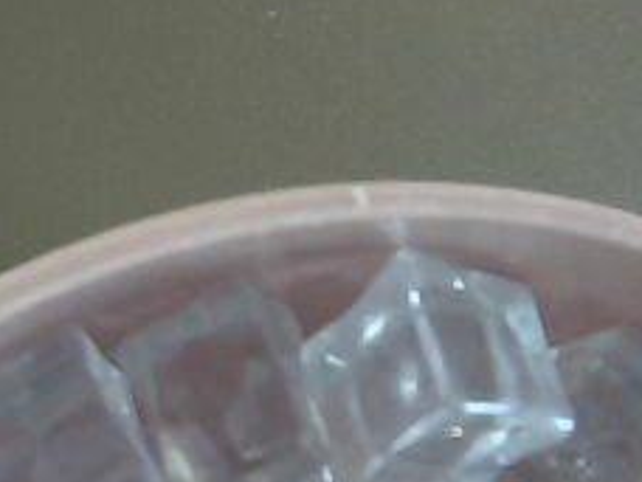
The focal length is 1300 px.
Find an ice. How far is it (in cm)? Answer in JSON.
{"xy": [437, 390], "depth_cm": 15.1}
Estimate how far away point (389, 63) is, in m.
0.239
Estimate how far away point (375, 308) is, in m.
0.152
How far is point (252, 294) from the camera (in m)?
0.156
